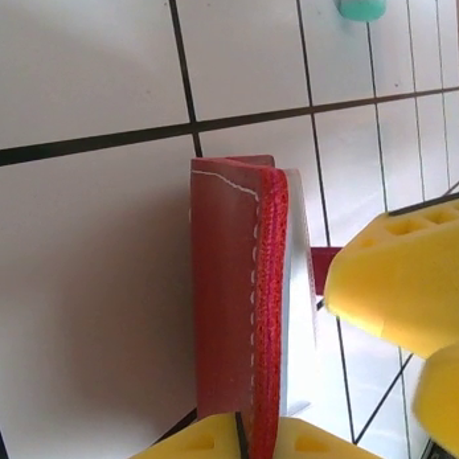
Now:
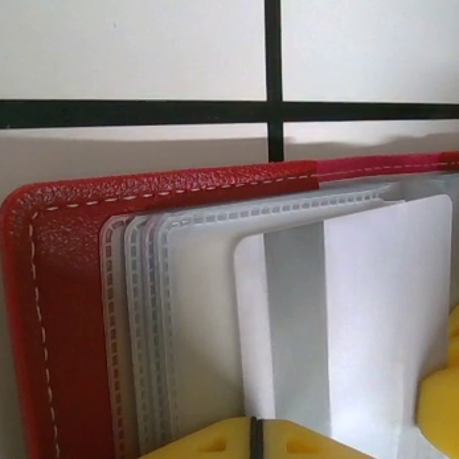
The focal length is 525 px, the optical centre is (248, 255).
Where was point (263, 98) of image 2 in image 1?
out of view
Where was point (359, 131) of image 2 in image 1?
[13, 172]
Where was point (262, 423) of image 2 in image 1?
on the gripper
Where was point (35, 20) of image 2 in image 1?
out of view
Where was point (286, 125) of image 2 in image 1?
out of view
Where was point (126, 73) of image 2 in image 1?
out of view
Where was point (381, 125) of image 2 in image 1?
[38, 163]
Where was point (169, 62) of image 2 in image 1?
out of view
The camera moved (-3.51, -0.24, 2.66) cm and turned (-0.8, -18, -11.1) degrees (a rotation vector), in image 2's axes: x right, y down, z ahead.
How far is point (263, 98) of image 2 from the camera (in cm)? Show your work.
Match in image 1: out of view, so can't triangulate
Depth ≈ 9.7 cm
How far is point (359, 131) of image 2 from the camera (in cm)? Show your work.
Match in image 1: (13, 172)
Lens distortion: small
Corrected for the turn = (13, 172) rotated by (0.8, 18, 11.1) degrees = (209, 146)
Disparity in x = 209 - 359 = -150 px
Pixels from centre = 209 - 248 = -39 px
Depth = (focal length · move right - pixels from centre · move ahead) / disparity = (525 · (-3.51) - (-39) · 2.66) / (-150) = (-1842.75 - (-103.74)) / (-150) = -1739.01 / (-150) = 11.6 cm
